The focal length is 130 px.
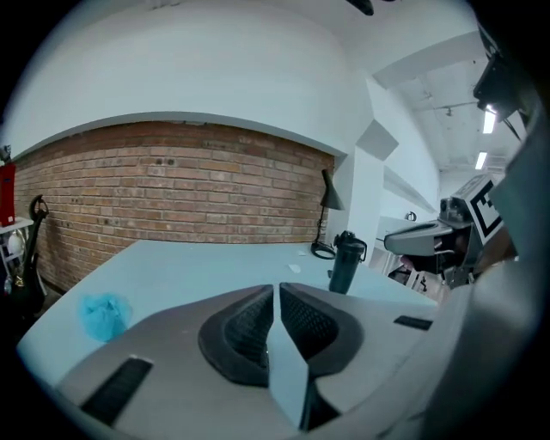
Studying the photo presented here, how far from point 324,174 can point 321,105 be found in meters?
0.473

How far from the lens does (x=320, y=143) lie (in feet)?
2.327

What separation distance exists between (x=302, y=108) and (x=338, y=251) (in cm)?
78.2

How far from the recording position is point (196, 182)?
62.3 cm

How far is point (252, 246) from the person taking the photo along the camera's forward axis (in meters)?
0.739

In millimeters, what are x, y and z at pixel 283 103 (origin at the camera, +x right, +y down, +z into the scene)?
(48, -629, 575)

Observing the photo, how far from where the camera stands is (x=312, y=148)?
82.6 centimetres

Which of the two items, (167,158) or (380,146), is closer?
(167,158)

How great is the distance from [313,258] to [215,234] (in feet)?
1.836

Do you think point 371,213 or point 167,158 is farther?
point 371,213

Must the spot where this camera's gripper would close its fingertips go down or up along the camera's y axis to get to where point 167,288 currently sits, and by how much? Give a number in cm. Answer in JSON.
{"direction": "down", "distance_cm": 15.9}

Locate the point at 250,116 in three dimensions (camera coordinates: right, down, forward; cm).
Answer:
(-11.7, -49.7, 53.4)

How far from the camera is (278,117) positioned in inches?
22.91

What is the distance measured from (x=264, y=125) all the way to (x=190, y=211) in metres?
0.602

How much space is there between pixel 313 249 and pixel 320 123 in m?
0.784

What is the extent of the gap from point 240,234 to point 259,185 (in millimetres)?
311

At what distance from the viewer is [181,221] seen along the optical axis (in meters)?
0.625

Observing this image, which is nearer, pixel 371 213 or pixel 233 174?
pixel 233 174

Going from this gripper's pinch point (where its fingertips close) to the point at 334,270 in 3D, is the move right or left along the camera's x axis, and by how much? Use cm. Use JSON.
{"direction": "right", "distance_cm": 18.7}

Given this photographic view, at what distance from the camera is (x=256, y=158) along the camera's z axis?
2.341ft

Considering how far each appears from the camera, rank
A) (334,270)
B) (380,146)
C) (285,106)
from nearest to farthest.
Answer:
(334,270)
(285,106)
(380,146)

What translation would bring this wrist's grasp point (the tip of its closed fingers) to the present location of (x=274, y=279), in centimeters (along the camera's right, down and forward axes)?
(-0.8, 17.1, 33.3)

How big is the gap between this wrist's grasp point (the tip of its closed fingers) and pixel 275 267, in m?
0.449

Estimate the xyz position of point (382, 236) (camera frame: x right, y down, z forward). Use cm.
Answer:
(110.8, 19.3, 109.6)

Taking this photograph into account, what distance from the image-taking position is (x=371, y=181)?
0.818m

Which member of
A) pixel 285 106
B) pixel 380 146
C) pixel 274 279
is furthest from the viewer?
pixel 380 146

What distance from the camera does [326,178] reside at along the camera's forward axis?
74.9cm
